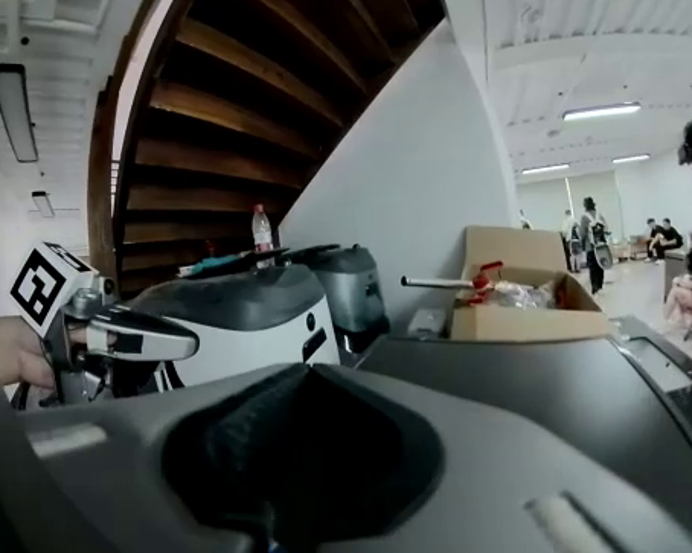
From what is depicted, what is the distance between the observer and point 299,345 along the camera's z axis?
59.1 cm

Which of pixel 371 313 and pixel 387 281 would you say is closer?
pixel 371 313

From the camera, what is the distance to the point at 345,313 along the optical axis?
1.164 m

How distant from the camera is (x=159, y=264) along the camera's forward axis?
1.352 metres

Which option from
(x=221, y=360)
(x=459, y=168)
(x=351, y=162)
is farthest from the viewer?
(x=351, y=162)

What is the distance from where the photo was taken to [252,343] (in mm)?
473

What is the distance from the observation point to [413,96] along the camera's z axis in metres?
1.299

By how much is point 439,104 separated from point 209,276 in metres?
1.673

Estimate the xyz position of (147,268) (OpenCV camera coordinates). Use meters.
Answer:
(-1.435, -0.021, 1.309)

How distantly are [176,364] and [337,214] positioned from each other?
1.474m

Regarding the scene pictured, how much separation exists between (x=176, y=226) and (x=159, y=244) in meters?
0.207

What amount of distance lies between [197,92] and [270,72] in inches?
14.67

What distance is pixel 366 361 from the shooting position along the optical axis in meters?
0.544

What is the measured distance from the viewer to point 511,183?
1402 mm

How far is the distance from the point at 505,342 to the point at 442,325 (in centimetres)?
63.1

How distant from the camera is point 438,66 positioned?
3.890 ft

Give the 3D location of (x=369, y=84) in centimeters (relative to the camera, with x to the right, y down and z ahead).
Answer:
(21.4, -133.3, 131.2)

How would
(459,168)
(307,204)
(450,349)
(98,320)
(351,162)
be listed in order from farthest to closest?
(307,204) > (351,162) > (459,168) > (450,349) > (98,320)

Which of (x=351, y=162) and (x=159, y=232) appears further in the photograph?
(x=351, y=162)

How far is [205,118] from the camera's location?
0.778 m

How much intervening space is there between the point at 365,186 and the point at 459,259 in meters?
0.812

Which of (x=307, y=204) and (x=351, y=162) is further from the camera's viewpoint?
(x=307, y=204)

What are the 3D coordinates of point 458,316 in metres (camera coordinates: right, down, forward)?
(0.386, 0.140, 0.778)
